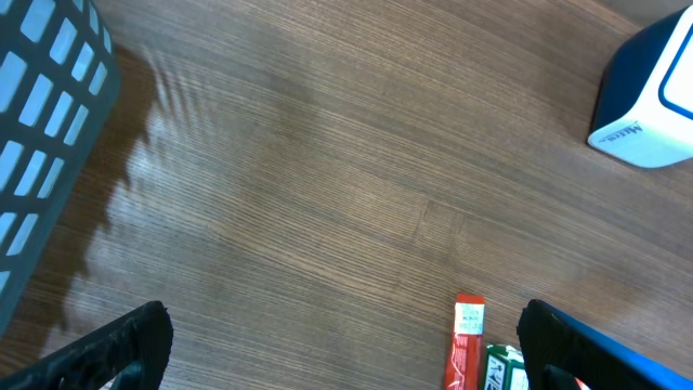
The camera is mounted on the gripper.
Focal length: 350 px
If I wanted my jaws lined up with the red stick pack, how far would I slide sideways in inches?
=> right by 4.1
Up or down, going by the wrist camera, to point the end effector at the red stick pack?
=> down
